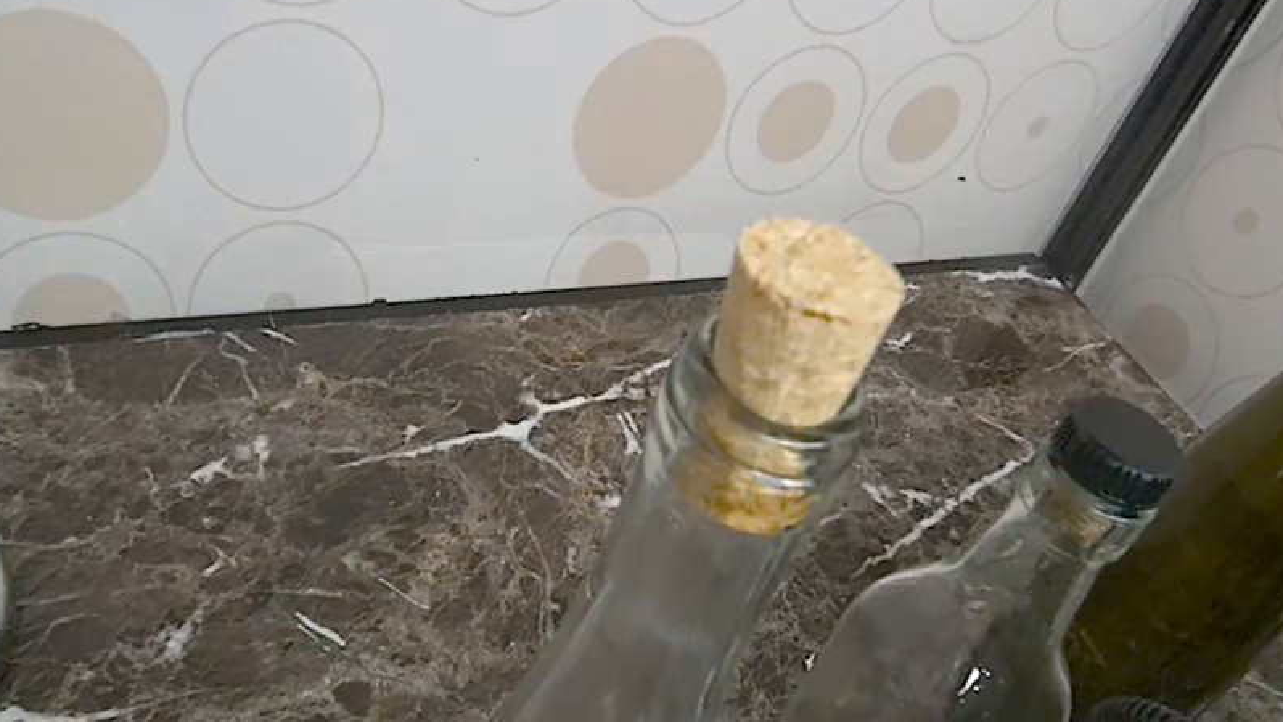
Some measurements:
Quick one: is the cork at (x=817, y=296) under 3 cm wide? (Y/N)
Y.
Please tell me whether the green wine bottle at (x=1192, y=603) or the cork at (x=817, y=296) is farther from the camera. Answer in a sentence.
Depth comparison of the green wine bottle at (x=1192, y=603) and the cork at (x=817, y=296): the farther is the green wine bottle.
